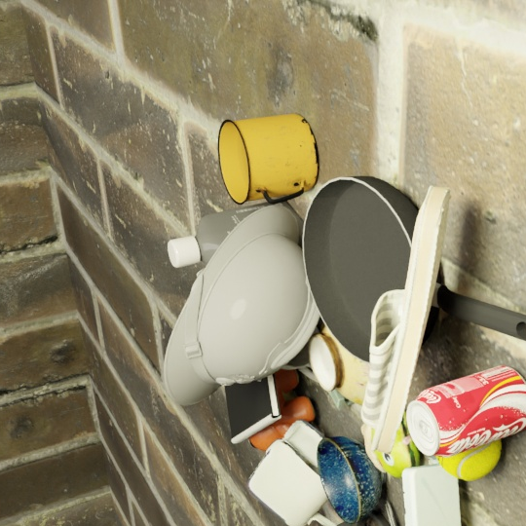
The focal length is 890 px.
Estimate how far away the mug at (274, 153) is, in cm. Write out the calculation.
Edges: (218, 159), (318, 159)
Physical size across the line of sight ~ 12.1 cm
Size in pixels = 318 - 218 = 100 px
Distance from the camera = focal length * physical size / size in pixels = 890 * 12.1 / 100 = 107.7 cm
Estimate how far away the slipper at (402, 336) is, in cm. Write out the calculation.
Edges: (438, 186), (367, 450)
Physical size across the line of sight ~ 25.1 cm
Size in pixels = sqrt((438 - 367)**2 + (450 - 186)**2) = 273 px
Distance from the camera = focal length * physical size / size in pixels = 890 * 25.1 / 273 = 81.8 cm
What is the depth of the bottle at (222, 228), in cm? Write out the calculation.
Edges: (168, 256), (287, 202)
Physical size across the line of sight ~ 16.9 cm
Size in pixels = sqrt((287 - 168)**2 + (256 - 202)**2) = 131 px
Distance from the camera = focal length * physical size / size in pixels = 890 * 16.9 / 131 = 114.8 cm
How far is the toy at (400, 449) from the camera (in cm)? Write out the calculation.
Edges: (367, 424), (396, 478)
Physical size across the line of sight ~ 7.2 cm
Size in pixels = sqrt((396 - 367)**2 + (478 - 424)**2) = 61 px
Distance from the camera = focal length * physical size / size in pixels = 890 * 7.2 / 61 = 105.0 cm
